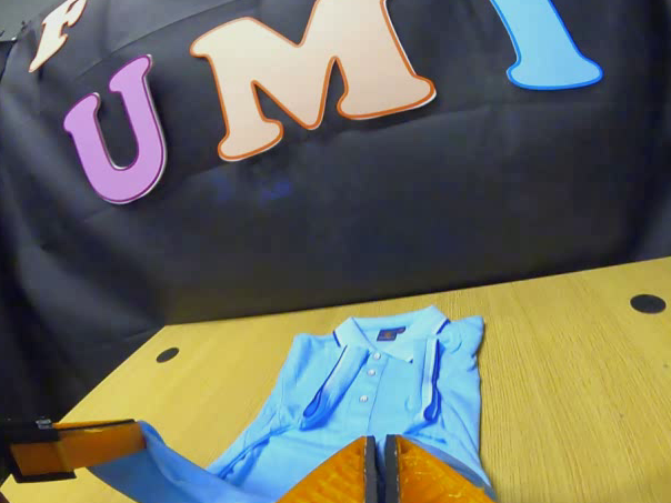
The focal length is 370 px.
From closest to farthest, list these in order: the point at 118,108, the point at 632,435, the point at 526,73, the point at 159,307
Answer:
the point at 632,435, the point at 526,73, the point at 118,108, the point at 159,307

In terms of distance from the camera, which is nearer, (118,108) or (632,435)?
(632,435)

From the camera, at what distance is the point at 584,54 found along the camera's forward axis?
0.384 m

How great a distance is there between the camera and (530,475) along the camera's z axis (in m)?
0.203

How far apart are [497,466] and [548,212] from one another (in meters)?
0.436

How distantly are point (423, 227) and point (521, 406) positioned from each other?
0.339 m

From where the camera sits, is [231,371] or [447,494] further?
[231,371]

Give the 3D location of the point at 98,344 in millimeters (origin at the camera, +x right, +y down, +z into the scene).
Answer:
(-551, 217, 653)

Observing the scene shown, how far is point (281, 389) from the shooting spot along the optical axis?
0.409 meters

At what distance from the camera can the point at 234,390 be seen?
0.451m

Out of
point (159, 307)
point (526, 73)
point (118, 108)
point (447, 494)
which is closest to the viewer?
point (447, 494)

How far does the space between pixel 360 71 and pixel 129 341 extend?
0.738 metres

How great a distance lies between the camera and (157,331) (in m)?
0.674

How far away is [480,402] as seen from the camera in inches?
12.18

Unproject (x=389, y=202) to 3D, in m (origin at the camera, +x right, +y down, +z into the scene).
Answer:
(0.081, -0.086, 0.537)

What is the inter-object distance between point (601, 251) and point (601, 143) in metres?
0.215

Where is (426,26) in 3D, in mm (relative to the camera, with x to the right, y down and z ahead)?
(124, -410, 439)

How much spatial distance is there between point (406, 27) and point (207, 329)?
2.356 ft

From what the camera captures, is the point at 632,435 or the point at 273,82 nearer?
the point at 632,435

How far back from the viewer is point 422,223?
0.538m

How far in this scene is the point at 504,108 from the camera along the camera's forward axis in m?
0.451

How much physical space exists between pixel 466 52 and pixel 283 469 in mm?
661

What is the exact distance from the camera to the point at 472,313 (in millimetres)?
482
